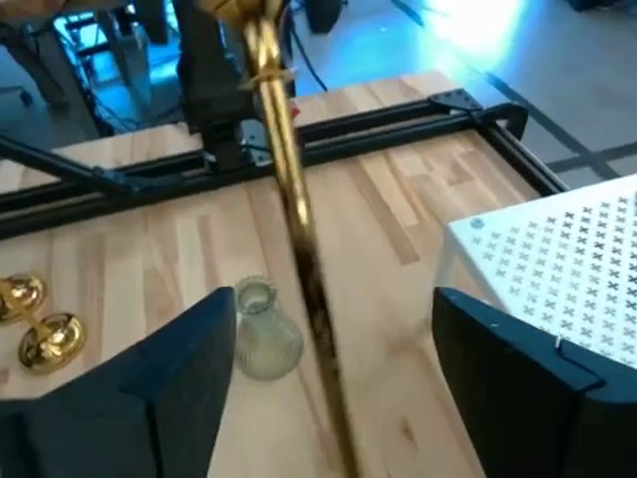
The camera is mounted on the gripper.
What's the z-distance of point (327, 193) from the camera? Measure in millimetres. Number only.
568
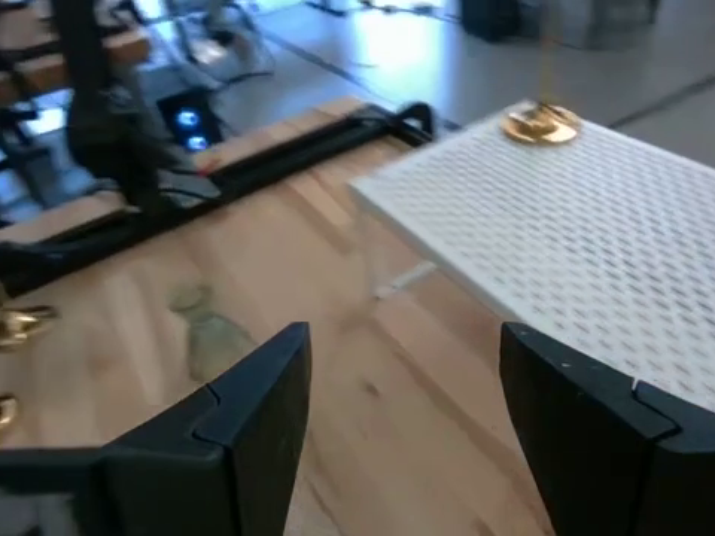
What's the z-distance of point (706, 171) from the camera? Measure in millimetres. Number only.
352
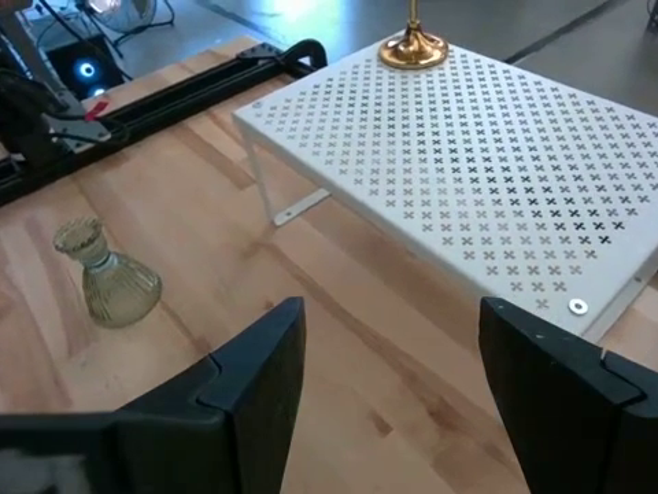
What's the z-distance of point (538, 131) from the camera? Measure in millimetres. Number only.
322
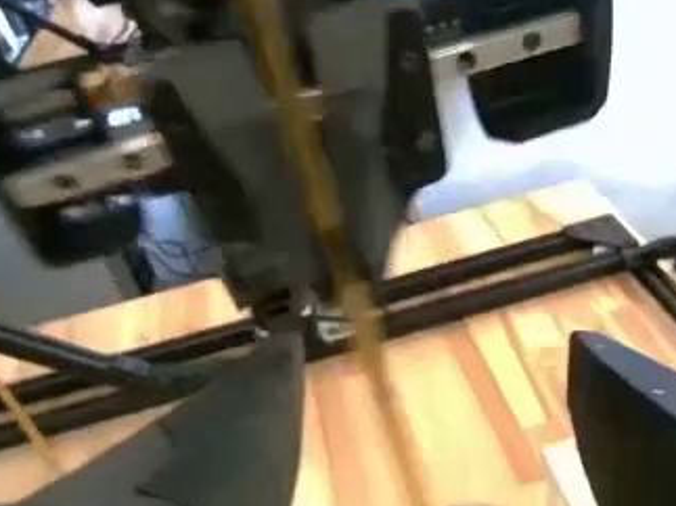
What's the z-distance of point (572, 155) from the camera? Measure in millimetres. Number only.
2483
